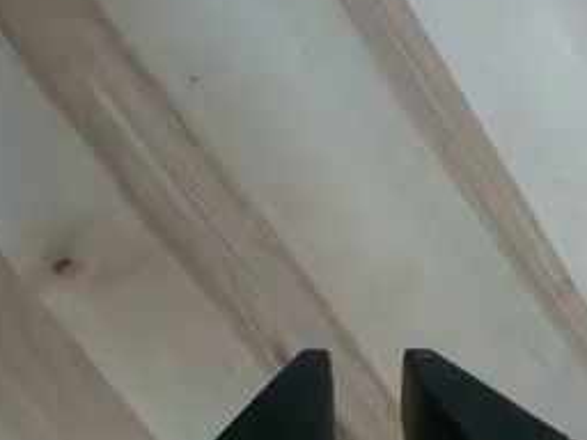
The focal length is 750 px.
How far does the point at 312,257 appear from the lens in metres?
0.208

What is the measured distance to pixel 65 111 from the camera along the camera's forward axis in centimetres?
18.5

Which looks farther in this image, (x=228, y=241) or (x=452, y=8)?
(x=452, y=8)

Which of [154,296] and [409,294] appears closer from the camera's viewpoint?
[154,296]

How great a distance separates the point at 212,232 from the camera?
0.198m

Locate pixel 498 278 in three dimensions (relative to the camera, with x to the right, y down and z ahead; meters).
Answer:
(0.064, 0.018, 0.230)

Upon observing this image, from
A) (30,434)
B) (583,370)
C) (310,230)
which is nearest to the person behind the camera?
(30,434)

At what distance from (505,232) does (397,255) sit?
0.126ft

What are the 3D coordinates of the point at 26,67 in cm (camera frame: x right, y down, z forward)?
(-6.4, -3.6, 18.2)

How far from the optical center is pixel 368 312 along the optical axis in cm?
21.4

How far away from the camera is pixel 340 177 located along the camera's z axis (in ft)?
0.693

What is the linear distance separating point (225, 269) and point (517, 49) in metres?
0.114

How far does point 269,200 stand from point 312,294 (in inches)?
1.14

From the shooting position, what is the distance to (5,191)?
0.590 feet

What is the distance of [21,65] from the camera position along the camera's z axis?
0.182 meters

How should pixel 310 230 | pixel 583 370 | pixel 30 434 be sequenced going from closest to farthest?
pixel 30 434 → pixel 310 230 → pixel 583 370

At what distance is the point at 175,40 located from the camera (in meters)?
0.195

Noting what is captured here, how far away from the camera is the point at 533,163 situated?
235mm

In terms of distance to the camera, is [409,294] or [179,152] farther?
[409,294]

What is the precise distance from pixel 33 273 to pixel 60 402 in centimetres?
3.2

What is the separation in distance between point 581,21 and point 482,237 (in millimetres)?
78

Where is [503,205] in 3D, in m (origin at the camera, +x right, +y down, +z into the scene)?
(0.065, -0.004, 0.231)

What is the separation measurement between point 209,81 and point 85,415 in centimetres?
9.1
